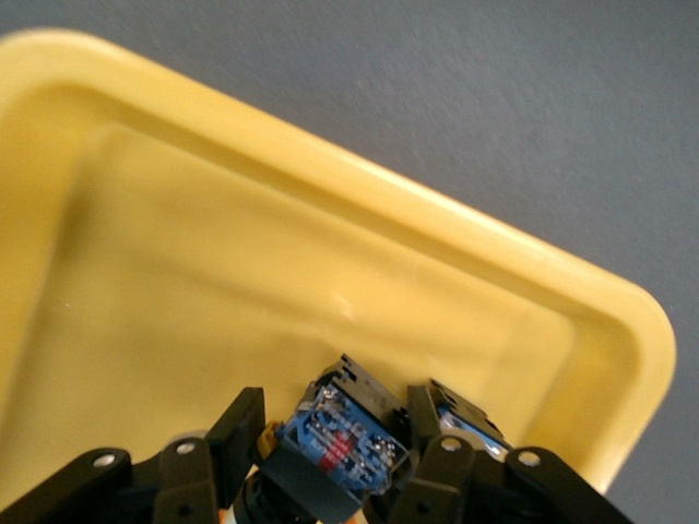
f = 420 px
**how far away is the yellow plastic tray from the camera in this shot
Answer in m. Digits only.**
0.168

